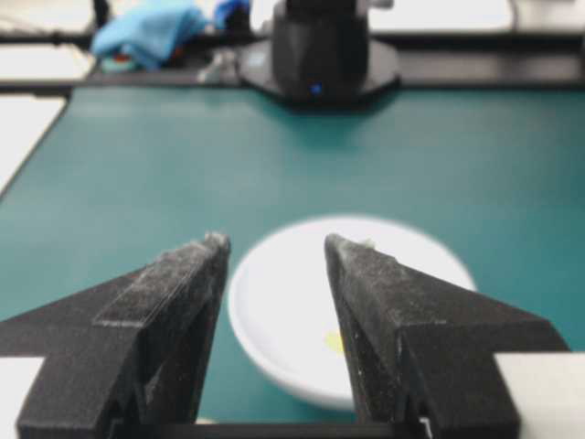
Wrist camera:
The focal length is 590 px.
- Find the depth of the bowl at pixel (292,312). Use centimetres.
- Roughly 41.5 cm from the viewpoint.
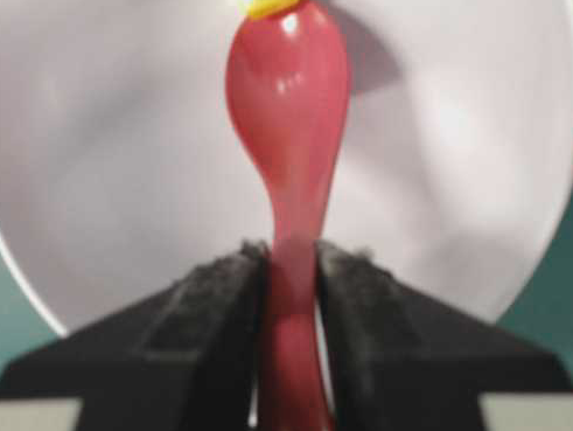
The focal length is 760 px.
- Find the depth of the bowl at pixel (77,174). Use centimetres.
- Roughly 22.3 cm from the viewpoint.
